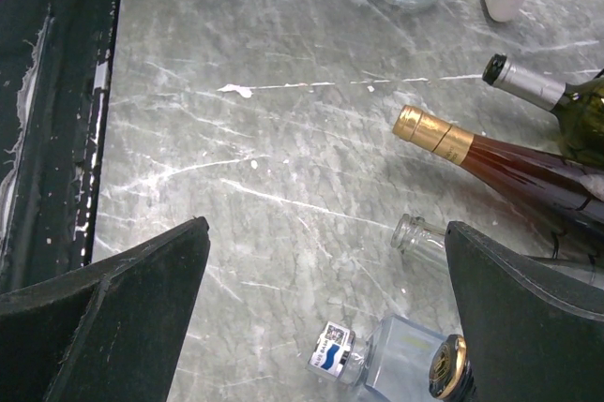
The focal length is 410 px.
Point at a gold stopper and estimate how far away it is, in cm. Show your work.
Location: (419, 126)
Edges: (398, 117), (467, 150)
Apparent size = √((467 − 398)² + (150 − 117)²) = 76 px
Actual size ≈ 6.1 cm
Distance = focal length × actual size / apparent size = 410 × 6.1 / 76 = 32.9 cm
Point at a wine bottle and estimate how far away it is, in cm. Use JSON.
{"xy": [571, 194], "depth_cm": 31.2}
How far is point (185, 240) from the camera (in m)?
0.129
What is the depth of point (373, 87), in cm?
41.8
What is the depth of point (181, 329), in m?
0.126
